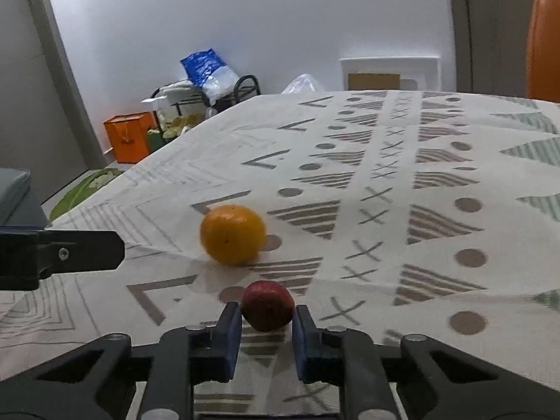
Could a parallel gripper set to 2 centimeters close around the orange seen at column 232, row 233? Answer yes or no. No
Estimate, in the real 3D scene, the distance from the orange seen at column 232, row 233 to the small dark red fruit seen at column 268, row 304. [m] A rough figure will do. 0.08
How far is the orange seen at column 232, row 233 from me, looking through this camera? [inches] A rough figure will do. 8
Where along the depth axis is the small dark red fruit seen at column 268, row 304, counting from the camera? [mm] 139
